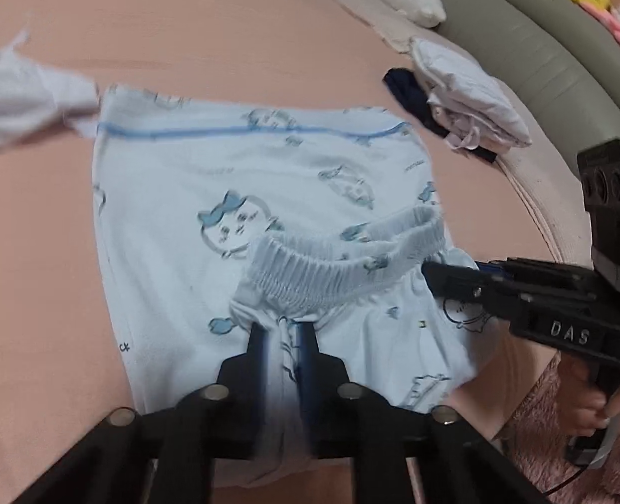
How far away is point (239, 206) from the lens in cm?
15.9

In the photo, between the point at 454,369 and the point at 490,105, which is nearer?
the point at 454,369

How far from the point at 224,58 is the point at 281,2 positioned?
371mm

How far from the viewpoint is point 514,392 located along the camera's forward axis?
0.20m

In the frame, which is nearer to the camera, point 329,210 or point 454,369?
point 454,369

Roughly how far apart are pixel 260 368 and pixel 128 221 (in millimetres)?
95

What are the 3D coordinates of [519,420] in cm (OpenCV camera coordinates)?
(18.0, 13.9, 18.7)

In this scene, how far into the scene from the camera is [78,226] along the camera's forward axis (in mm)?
118

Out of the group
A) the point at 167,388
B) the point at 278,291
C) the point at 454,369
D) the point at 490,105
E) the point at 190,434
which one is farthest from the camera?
the point at 490,105

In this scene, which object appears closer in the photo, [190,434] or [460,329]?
[190,434]

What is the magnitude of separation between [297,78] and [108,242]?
251 millimetres

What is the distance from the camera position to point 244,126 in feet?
0.63

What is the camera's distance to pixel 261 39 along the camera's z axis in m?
0.31

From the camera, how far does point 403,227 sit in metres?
0.18

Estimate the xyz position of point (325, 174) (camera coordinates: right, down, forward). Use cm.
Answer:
(1.0, -5.1, 20.3)

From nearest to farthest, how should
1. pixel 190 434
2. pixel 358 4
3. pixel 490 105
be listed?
pixel 190 434 → pixel 490 105 → pixel 358 4

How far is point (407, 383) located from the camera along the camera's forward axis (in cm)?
13.7

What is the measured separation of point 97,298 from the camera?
0.355 feet

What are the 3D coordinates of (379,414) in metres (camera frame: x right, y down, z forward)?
(0.018, 0.041, 0.069)

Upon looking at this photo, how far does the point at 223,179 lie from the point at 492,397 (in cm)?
24.1

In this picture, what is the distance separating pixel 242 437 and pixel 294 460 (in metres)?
0.05

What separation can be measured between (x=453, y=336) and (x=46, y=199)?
0.23m

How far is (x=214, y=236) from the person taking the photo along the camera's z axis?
0.14m
